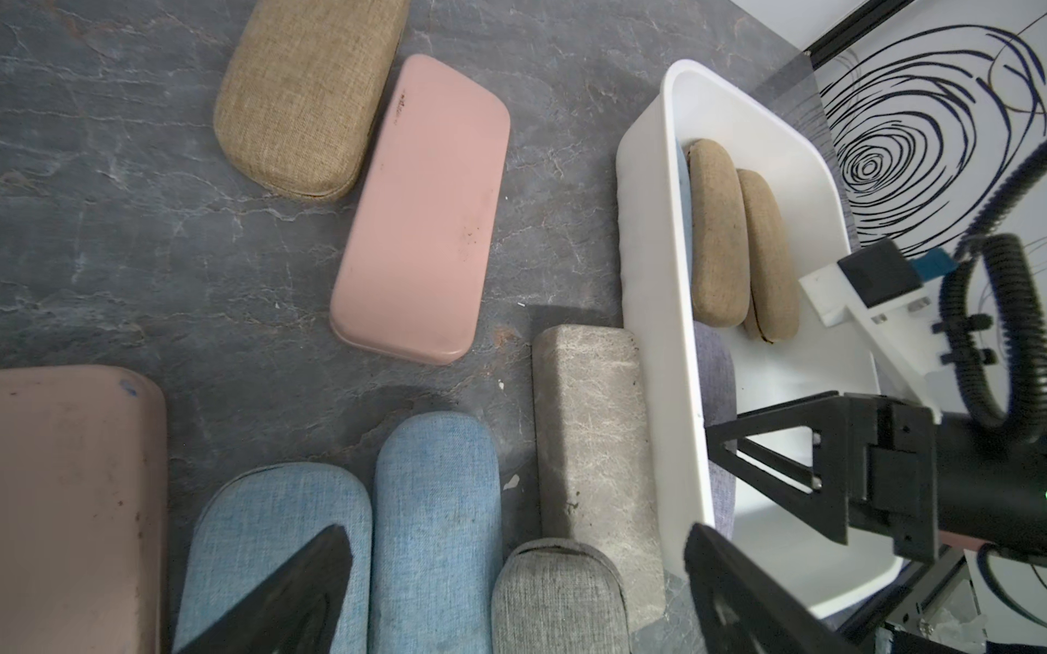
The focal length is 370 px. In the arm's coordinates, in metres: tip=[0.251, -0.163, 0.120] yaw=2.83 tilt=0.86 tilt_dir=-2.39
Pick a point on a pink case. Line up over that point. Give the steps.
Pink case: at (409, 287)
Where the gripper would land: (434, 495)
Error right in the image ≈ -0.017 m
Error up in the image ≈ 0.089 m
Image right, in the arm's axes = (cos(yaw), sin(yaw)) = (cos(2.83), sin(2.83)) = (-0.952, 0.307)
Image up, in the arm's axes = (-sin(yaw), cos(yaw)) = (-0.307, -0.952)
Move = error right × image right + error up × image up = -0.017 × (-0.952, 0.307) + 0.089 × (-0.307, -0.952) = (-0.011, -0.090) m
Target = tip + move = (0.251, -0.163) + (-0.011, -0.090) = (0.240, -0.253) m
Distance to move = √((-0.011)² + (-0.090)²) = 0.091 m
Lined up already (within 0.02 m)? 0.091 ≥ 0.02, so no
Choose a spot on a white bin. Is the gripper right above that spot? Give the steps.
White bin: at (699, 107)
Where the gripper would land: (434, 495)
Error right in the image ≈ 0.199 m
Error up in the image ≈ 0.267 m
Image right, in the arm's axes = (cos(yaw), sin(yaw)) = (cos(2.83), sin(2.83)) = (-0.952, 0.307)
Image up, in the arm's axes = (-sin(yaw), cos(yaw)) = (-0.307, -0.952)
Move = error right × image right + error up × image up = 0.199 × (-0.952, 0.307) + 0.267 × (-0.307, -0.952) = (-0.271, -0.193) m
Target = tip + move = (0.251, -0.163) + (-0.271, -0.193) = (-0.020, -0.356) m
Distance to move = √((-0.271)² + (-0.193)²) = 0.333 m
Lined up (within 0.02 m)? 0.333 ≥ 0.02, so no
